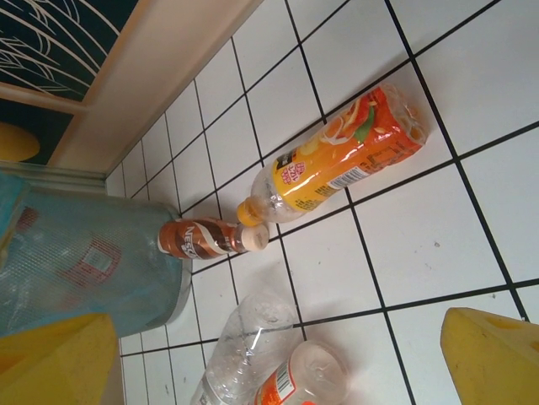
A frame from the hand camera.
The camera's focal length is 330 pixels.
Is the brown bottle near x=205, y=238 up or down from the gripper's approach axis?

down

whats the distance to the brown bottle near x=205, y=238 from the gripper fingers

32.7 cm

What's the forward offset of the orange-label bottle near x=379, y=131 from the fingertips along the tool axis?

17.5 cm

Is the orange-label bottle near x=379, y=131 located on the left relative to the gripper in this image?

no

